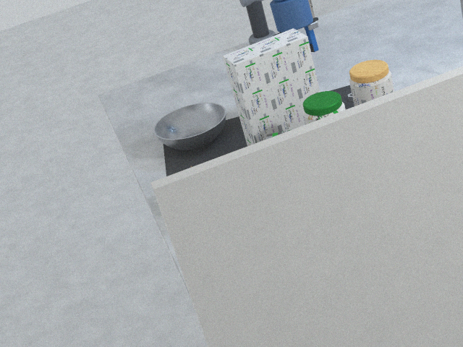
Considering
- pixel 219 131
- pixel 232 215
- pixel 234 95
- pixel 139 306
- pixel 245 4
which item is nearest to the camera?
pixel 232 215

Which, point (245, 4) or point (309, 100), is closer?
point (309, 100)

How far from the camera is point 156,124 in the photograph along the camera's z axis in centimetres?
187.9

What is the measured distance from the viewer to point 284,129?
1716 millimetres

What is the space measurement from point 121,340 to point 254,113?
128.8 centimetres

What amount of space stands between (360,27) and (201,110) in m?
0.526

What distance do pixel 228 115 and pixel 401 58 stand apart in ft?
1.342

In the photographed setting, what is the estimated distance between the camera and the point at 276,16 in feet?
5.954

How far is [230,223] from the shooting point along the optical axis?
1.131m

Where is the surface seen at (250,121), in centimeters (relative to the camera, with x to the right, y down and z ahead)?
(3.7, -10.0, 168.2)

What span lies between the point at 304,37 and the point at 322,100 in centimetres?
15.3

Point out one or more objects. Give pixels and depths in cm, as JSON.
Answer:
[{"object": "bowl", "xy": [191, 126], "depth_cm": 191.8}]

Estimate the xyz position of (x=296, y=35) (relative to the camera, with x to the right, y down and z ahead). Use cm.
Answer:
(12.3, -26.1, 167.2)

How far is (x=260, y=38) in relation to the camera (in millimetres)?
2200

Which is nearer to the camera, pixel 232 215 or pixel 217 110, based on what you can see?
pixel 232 215

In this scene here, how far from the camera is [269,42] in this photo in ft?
5.503

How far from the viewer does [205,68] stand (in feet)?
7.276

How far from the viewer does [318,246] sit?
1.185 metres
